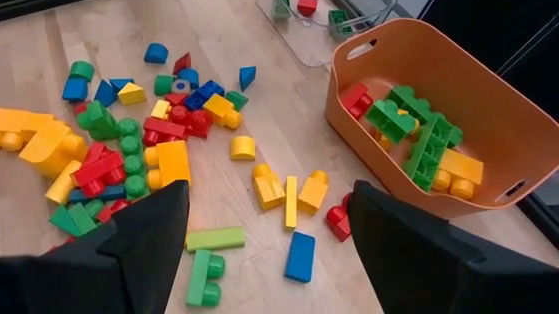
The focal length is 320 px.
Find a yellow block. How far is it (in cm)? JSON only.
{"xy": [315, 187], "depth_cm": 44.3}
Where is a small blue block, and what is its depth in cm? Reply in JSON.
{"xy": [155, 55], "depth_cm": 57.5}
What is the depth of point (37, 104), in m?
0.538
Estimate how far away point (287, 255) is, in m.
0.425
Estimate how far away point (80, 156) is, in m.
0.458
